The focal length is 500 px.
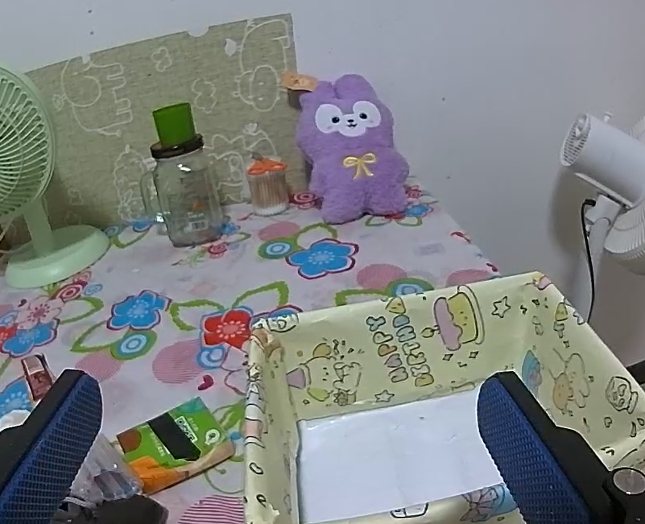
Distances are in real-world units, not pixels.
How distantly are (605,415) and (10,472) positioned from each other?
0.264 meters

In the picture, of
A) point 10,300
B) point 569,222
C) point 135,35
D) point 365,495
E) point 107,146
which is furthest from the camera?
point 569,222

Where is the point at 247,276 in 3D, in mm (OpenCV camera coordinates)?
(-85, 17, 562)

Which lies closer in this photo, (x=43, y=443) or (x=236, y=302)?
(x=43, y=443)

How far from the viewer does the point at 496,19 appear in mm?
701

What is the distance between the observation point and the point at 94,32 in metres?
0.632

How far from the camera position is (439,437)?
12.25 inches

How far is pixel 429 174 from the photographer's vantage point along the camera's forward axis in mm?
807

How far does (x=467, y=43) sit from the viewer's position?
716 millimetres

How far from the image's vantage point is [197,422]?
0.332 m

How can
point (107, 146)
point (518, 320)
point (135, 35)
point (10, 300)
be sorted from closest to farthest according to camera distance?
point (518, 320) → point (10, 300) → point (135, 35) → point (107, 146)

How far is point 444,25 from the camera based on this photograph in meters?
0.698

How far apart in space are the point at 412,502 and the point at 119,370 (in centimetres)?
29.3

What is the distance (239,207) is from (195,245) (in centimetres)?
13.3

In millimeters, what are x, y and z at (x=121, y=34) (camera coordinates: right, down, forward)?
(-297, -339, 640)

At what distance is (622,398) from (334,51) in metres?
0.634

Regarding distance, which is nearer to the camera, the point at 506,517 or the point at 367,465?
the point at 506,517

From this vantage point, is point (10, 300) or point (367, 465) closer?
point (367, 465)

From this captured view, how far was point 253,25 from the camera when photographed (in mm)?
666

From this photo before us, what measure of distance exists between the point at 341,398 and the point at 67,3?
68.0 cm

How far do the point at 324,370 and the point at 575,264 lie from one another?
811 mm

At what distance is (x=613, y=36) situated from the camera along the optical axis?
72.8cm

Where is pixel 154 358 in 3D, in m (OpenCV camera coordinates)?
(-0.157, 0.092, 0.443)
